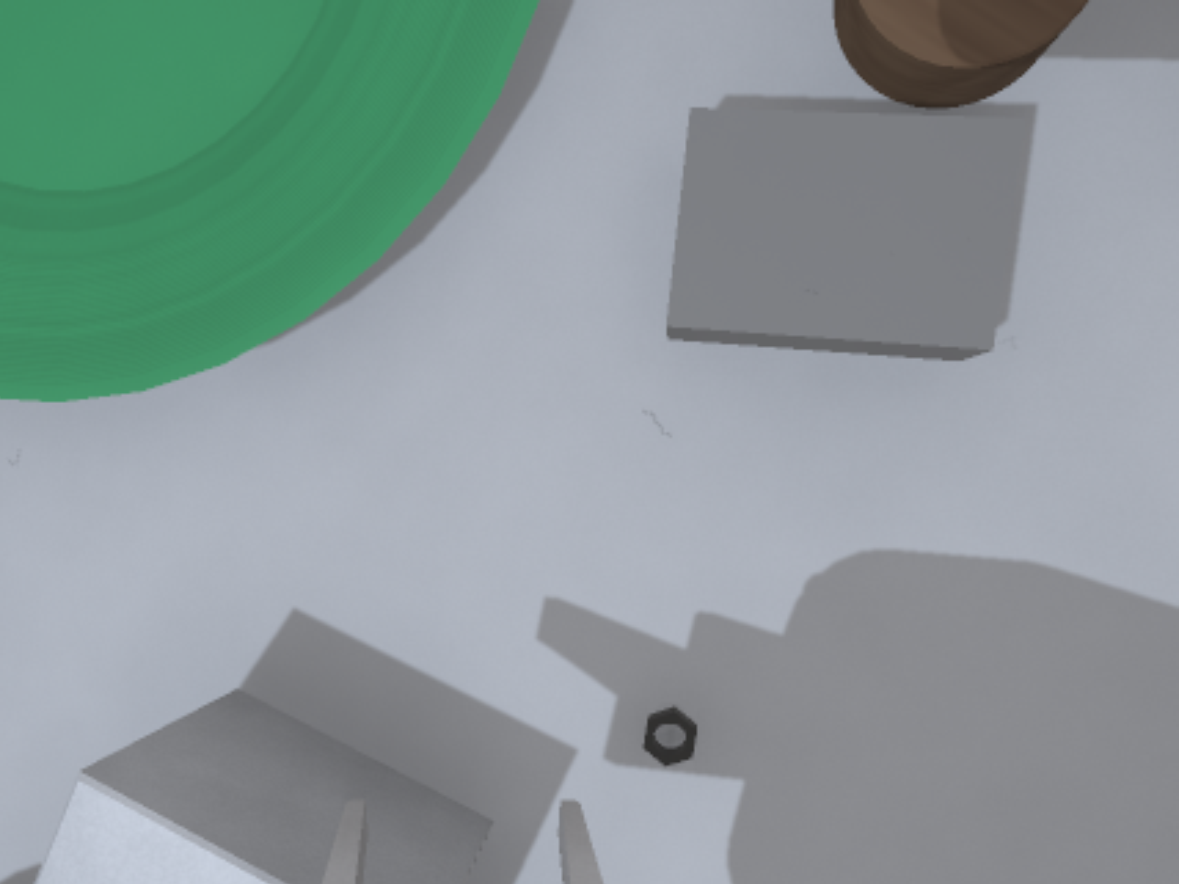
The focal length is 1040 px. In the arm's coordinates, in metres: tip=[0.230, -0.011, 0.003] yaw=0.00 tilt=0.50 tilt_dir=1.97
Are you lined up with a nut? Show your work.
Nut: pixel (665, 753)
Where the gripper would land: (527, 710)
Offset right in the picture ≈ 0.028 m
Offset up in the picture ≈ -0.006 m
Picture right, in the arm's axes = (cos(yaw), sin(yaw)) = (cos(0.00), sin(0.00)) = (1.000, 0.000)
Picture up, in the arm's axes = (-sin(yaw), cos(yaw)) = (0.000, 1.000)
Move = offset right * picture right + offset up * picture up = 0.028 * (1.000, 0.000) + (-0.006) * (0.000, 1.000) = (0.028, -0.006) m
Goal = tip + move = (0.230, -0.011) + (0.028, -0.006) = (0.258, -0.017) m
Length of the move = sqrt(0.028^2 + (-0.006)^2) = 0.029 m
Lined up (within 0.02 m)? 0.029 >= 0.02, so no
